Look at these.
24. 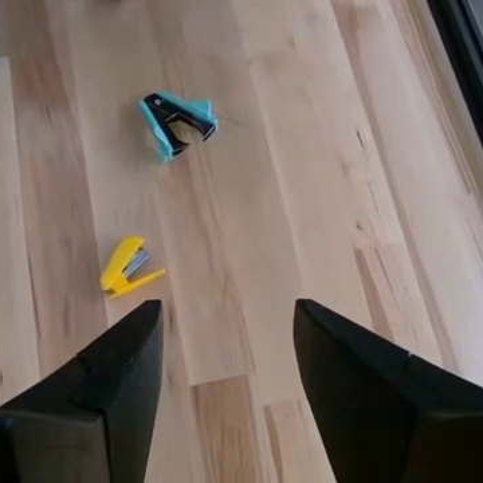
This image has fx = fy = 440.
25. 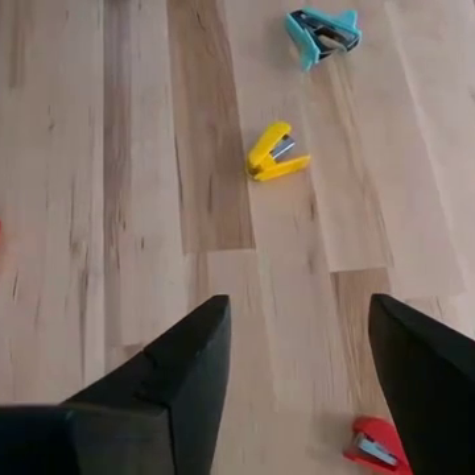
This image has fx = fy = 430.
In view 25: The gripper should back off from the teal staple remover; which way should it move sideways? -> left
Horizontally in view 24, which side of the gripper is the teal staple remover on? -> left
